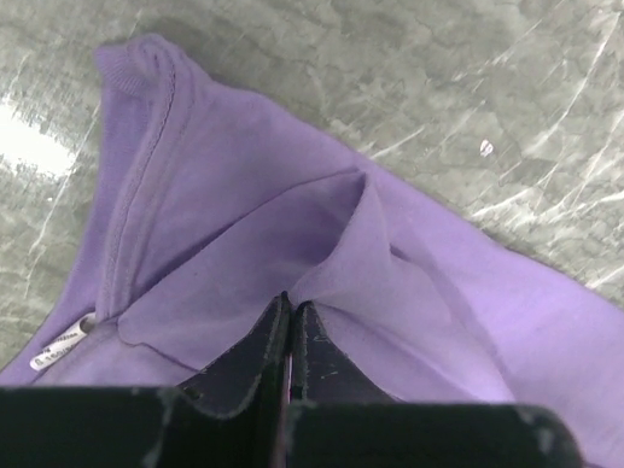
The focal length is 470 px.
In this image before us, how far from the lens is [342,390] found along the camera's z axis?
78mm

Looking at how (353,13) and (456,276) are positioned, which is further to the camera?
(456,276)

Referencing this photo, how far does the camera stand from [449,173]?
203mm

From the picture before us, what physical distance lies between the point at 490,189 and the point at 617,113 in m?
0.070

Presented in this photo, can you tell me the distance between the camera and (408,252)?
0.700 ft

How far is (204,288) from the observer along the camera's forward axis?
18.5 centimetres

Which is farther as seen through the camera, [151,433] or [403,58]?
[403,58]

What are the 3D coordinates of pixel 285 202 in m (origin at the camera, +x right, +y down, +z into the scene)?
(-0.010, -0.012, 0.182)

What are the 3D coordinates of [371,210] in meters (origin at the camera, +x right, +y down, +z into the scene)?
(0.023, -0.009, 0.181)

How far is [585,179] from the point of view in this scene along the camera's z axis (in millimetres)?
229

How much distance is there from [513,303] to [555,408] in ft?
0.383

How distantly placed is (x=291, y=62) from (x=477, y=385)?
0.580ft

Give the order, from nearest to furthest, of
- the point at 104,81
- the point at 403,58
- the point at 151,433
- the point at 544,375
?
the point at 151,433 < the point at 104,81 < the point at 403,58 < the point at 544,375

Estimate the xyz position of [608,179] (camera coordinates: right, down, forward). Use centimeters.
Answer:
(14.8, -2.7, 23.4)

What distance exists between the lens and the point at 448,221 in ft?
0.685

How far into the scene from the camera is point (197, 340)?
190 mm

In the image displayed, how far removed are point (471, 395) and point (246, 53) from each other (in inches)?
7.41

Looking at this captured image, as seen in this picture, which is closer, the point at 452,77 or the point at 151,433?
the point at 151,433

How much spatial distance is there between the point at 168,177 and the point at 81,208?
32 millimetres

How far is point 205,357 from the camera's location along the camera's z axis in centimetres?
19.4

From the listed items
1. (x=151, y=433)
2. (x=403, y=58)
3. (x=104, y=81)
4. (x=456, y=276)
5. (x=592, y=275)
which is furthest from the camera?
(x=592, y=275)

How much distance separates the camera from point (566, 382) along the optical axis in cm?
30.0

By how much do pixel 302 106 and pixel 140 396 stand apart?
15.0 cm
